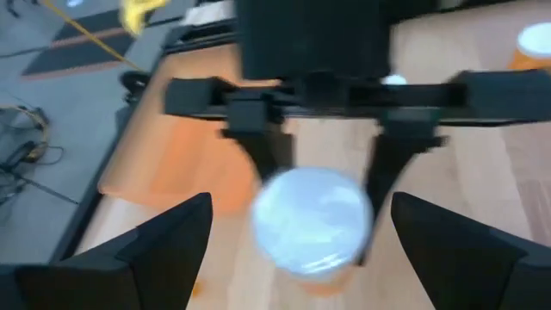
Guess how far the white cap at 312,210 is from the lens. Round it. 4 inches
